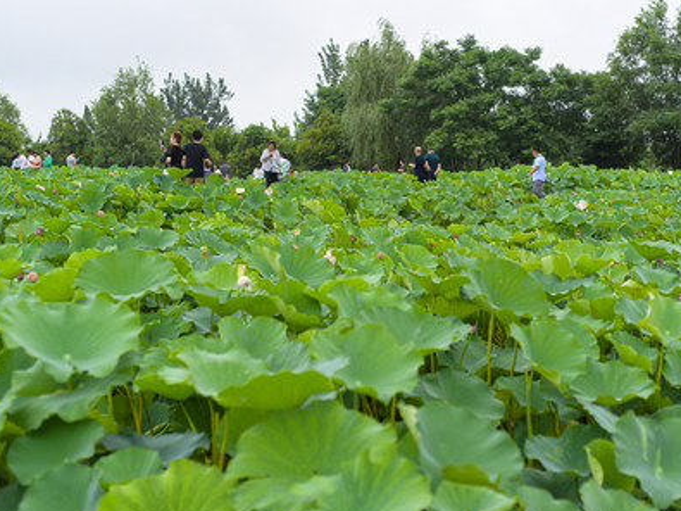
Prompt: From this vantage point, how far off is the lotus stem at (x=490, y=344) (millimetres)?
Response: 2406 millimetres.

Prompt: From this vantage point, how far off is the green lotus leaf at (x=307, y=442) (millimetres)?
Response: 1913 millimetres.

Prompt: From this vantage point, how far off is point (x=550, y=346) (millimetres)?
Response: 2231 millimetres.

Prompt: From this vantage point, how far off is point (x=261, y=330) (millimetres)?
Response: 2232 millimetres.

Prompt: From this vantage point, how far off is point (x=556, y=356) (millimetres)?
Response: 2220 millimetres.

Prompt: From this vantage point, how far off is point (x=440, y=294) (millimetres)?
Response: 2641 millimetres.

